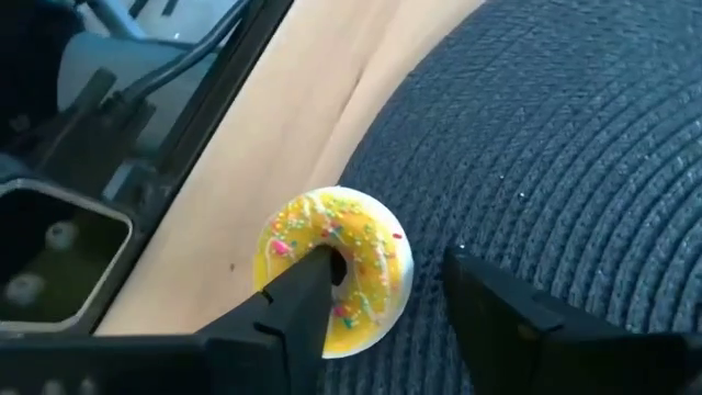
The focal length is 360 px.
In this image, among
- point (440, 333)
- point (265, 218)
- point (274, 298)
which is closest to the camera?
point (274, 298)

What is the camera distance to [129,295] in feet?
0.44

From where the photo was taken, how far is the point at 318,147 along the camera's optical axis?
133 mm

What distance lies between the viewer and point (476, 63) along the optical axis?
128 millimetres

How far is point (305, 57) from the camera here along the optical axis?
0.485 feet

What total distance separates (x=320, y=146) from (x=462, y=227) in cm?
5.9

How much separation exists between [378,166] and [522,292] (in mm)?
65

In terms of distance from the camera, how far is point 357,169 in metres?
0.13

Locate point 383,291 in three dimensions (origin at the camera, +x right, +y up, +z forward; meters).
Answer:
(0.007, -0.025, 0.095)

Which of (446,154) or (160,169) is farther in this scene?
(160,169)

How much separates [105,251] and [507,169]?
0.14m

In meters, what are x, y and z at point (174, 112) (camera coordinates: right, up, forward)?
(-0.075, 0.035, 0.146)

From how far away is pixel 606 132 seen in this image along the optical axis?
110 mm

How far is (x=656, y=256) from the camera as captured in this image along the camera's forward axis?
97mm

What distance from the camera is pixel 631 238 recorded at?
0.327ft

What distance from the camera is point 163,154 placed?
14.2cm

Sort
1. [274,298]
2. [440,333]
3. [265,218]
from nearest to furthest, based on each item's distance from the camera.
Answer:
[274,298] < [440,333] < [265,218]

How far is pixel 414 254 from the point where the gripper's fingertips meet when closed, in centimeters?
0.8

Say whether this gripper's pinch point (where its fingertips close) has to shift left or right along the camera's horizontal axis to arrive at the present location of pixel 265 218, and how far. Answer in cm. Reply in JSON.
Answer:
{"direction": "left", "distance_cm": 4.3}

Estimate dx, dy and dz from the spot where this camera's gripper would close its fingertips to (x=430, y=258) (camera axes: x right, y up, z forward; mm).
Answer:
(12, 0, 1)

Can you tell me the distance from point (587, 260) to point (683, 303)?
0.93 inches

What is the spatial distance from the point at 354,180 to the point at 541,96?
0.07 m

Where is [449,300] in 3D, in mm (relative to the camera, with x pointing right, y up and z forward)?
(26, -28, 98)

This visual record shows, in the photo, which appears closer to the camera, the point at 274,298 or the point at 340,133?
the point at 274,298

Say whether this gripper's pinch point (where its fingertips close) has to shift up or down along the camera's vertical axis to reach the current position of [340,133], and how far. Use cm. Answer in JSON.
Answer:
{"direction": "up", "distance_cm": 4.3}

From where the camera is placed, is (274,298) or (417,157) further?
(417,157)
